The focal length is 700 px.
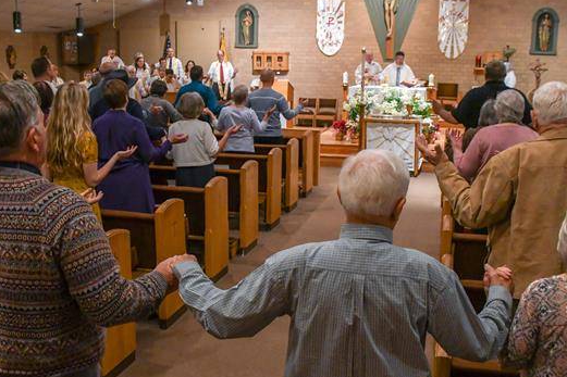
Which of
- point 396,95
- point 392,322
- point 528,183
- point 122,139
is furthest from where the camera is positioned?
point 396,95

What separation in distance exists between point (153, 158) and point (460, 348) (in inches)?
122

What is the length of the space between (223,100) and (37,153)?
11.7 m

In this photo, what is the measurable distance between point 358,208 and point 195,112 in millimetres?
3693

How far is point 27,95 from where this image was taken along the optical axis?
185 centimetres

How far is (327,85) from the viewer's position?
15761mm

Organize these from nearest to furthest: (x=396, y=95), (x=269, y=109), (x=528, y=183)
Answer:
1. (x=528, y=183)
2. (x=269, y=109)
3. (x=396, y=95)

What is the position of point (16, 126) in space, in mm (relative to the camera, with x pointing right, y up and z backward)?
(-671, 156, -1790)

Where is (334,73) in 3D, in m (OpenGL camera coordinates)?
(1.15, 2.58, -15.67)

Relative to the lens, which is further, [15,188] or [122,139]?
[122,139]

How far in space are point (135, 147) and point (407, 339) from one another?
2.78m

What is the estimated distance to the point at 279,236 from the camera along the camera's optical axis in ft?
21.5

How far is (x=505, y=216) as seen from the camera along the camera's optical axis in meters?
2.59

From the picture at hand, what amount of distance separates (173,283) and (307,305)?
45cm

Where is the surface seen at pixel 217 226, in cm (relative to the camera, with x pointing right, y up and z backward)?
(-48, -28, -515)

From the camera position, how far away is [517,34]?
14.7 m

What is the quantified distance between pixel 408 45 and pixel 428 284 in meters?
14.3

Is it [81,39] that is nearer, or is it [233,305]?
[233,305]

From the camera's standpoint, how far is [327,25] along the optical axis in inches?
610

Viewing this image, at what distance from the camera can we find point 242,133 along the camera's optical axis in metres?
6.68

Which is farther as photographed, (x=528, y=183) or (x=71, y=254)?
(x=528, y=183)

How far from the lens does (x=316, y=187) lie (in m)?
8.81

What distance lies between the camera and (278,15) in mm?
15727
